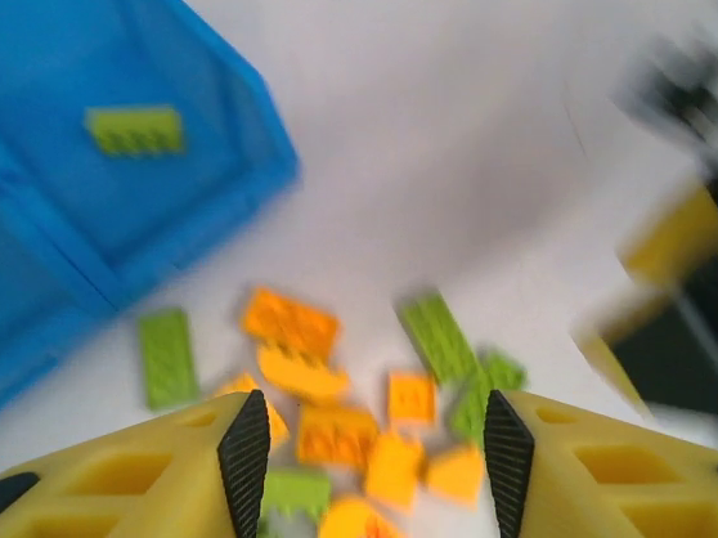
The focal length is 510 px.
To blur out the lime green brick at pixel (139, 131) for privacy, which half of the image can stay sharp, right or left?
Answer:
right
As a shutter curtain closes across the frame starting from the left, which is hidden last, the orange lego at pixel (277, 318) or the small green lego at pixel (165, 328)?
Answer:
the orange lego
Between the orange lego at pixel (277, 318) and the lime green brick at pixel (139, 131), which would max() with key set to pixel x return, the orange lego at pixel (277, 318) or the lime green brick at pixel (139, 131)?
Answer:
the orange lego
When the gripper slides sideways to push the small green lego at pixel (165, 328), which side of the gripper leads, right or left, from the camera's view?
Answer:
left
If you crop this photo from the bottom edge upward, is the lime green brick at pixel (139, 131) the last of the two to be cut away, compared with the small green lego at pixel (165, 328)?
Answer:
yes
